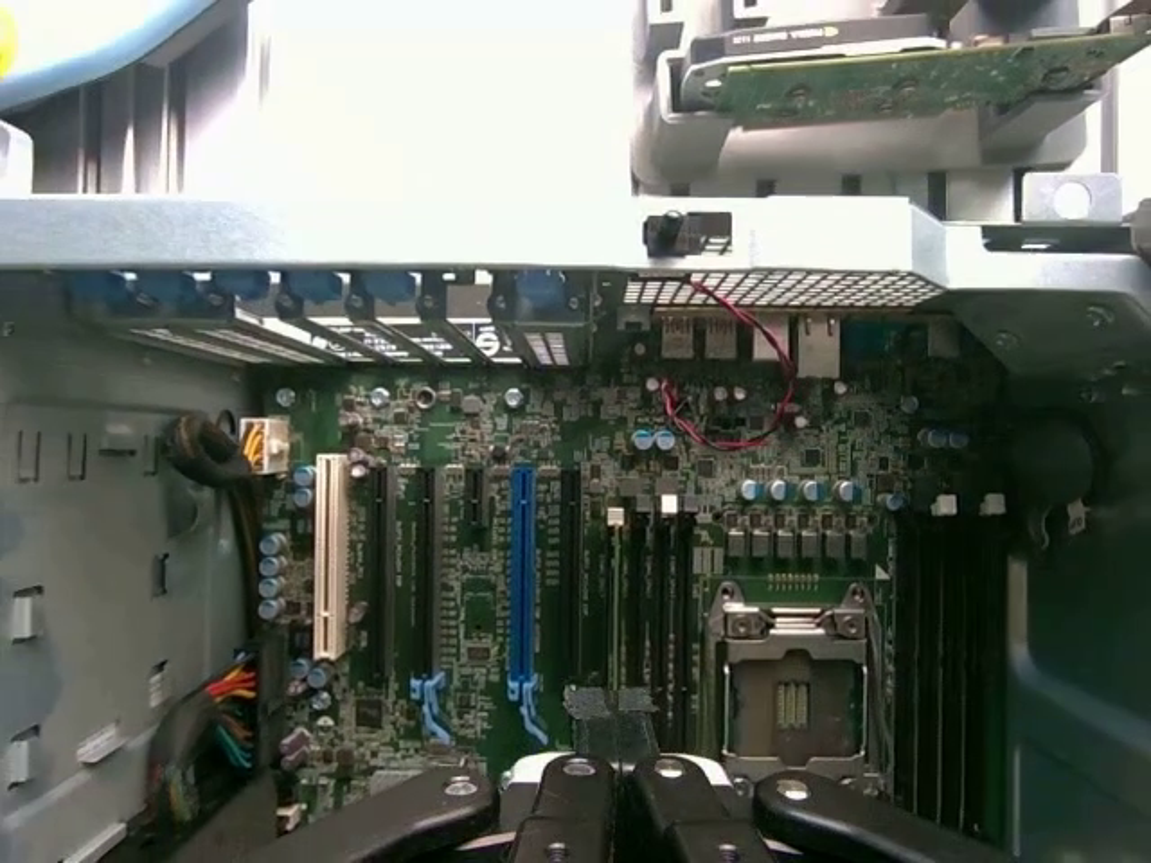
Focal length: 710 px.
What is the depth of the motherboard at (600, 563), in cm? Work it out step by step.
Actual size ≈ 27.6 cm
Edges: (263, 578), (897, 550)
Size in pixels = √((897 - 263)² + (578 - 550)²) = 635 px
Depth = focal length · actual size / size in pixels = 710 · 27.6 / 635 = 30.9 cm
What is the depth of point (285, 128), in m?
0.328
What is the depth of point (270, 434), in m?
0.293
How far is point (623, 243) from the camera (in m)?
0.159
